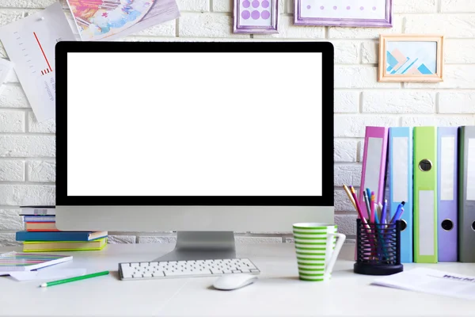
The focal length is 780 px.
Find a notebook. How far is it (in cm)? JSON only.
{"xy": [59, 235], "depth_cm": 196.6}
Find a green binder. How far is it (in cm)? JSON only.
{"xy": [425, 195], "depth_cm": 180.2}
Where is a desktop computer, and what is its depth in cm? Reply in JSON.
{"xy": [194, 139], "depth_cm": 179.3}
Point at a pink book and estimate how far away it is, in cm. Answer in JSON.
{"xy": [374, 165], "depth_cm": 182.8}
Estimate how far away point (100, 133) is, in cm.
179.5
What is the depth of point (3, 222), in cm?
215.3
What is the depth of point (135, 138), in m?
1.79
